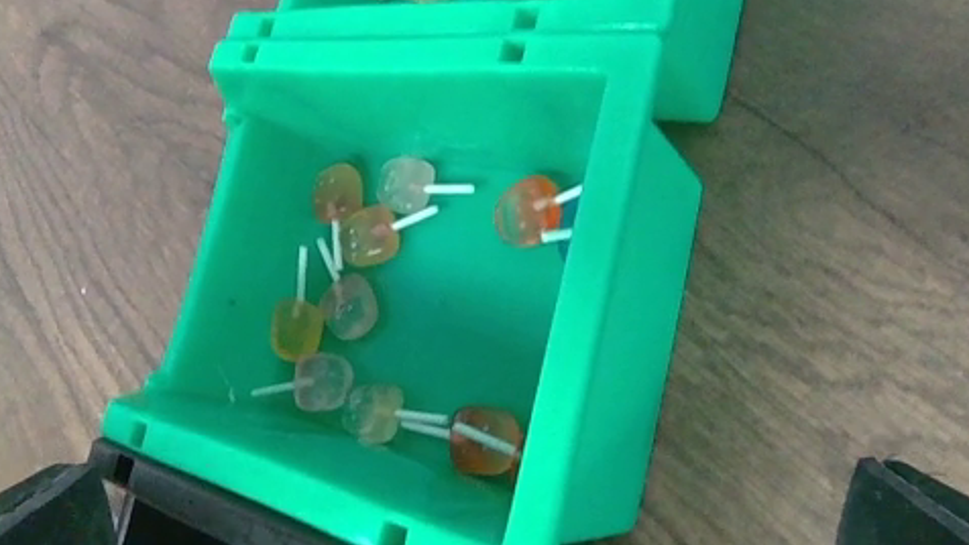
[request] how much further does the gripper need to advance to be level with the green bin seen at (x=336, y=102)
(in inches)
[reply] The green bin seen at (x=336, y=102) is 6.3 inches ahead.
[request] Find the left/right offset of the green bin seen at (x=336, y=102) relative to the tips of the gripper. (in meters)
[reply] Probably 0.042 meters left.
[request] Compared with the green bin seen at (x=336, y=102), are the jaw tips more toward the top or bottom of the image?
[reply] The jaw tips are nearer the bottom of the image than the green bin seen at (x=336, y=102).
